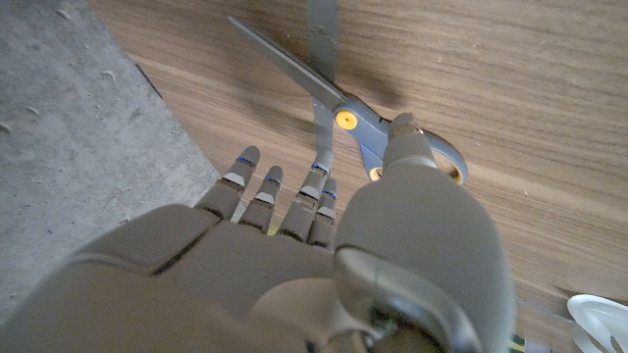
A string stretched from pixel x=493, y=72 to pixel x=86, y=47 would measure 31.6 centimetres.
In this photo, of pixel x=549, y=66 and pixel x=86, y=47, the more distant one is pixel x=86, y=47.
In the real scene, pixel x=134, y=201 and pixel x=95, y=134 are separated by 9.3 centimetres, point to point.
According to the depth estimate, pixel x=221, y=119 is 25.5 centimetres from the camera.
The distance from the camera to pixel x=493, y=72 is 11.2 centimetres.
